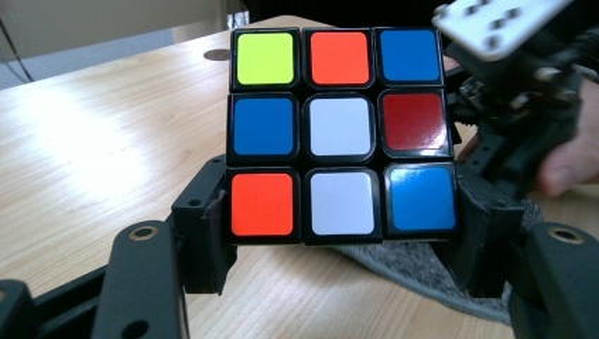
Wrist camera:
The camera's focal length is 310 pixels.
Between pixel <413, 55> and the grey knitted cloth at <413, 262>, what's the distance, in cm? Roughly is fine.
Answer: Approximately 13 centimeters.
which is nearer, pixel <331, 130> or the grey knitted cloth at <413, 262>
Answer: Pixel <331, 130>.
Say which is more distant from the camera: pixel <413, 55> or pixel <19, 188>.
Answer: Pixel <19, 188>.
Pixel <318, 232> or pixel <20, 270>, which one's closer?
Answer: Pixel <318, 232>.
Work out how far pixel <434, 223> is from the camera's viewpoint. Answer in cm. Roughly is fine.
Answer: Approximately 8 centimeters.
